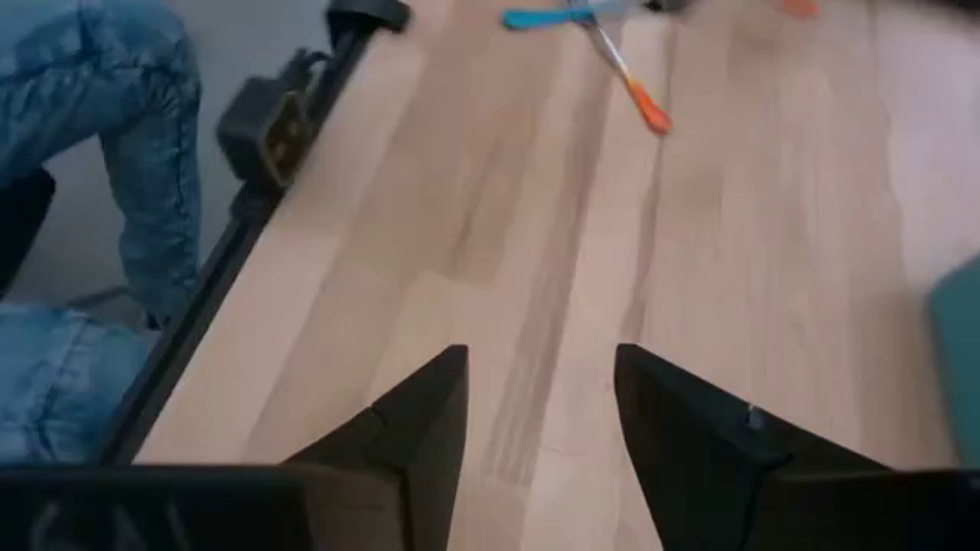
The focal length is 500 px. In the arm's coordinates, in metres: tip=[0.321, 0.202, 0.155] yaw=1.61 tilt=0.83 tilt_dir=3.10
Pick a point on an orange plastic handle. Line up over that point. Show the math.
Orange plastic handle: pixel (654, 117)
Going straight down, the gripper lands at: (487, 460)
Gap right in the picture ~ 0.126 m
Gap up in the picture ~ 0.251 m
Picture right, in the arm's axes = (cos(yaw), sin(yaw)) = (cos(1.61), sin(1.61)) = (-0.039, 0.999)
Picture up, in the arm's axes = (-sin(yaw), cos(yaw)) = (-0.999, -0.039)
Move = gap right * picture right + gap up * picture up = 0.126 * (-0.039, 0.999) + 0.251 * (-0.999, -0.039) = (-0.256, 0.116) m
New position = tip + move = (0.321, 0.202) + (-0.256, 0.116) = (0.065, 0.318) m
Length of the move = sqrt((-0.256)**2 + 0.116**2) = 0.281 m
Lined up before the move (within 0.02 m)? 0.281 >= 0.02, so no
